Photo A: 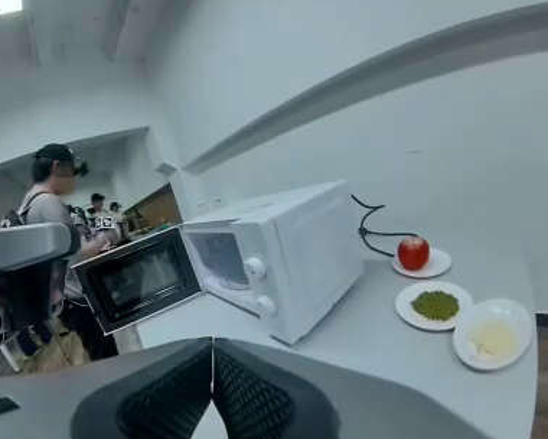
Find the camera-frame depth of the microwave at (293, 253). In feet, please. 1.2
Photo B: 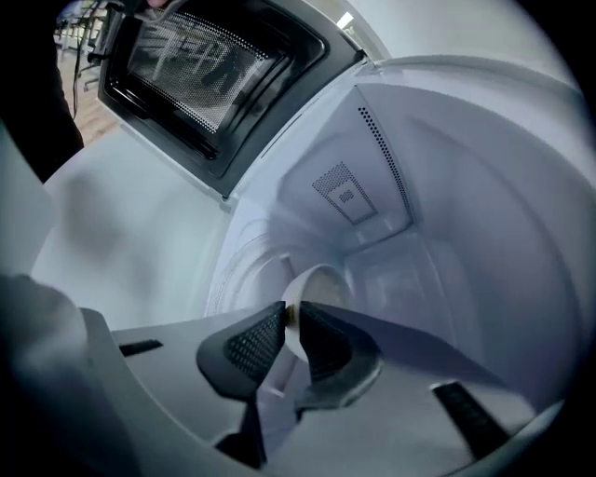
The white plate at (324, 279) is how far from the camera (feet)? 0.4
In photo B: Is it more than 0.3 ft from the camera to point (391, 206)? Yes.
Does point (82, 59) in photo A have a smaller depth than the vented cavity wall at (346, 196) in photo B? No.
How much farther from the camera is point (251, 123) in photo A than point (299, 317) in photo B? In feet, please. 5.1
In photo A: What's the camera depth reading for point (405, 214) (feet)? 4.1
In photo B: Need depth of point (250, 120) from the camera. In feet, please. 0.4
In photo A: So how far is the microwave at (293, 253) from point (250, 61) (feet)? 5.2
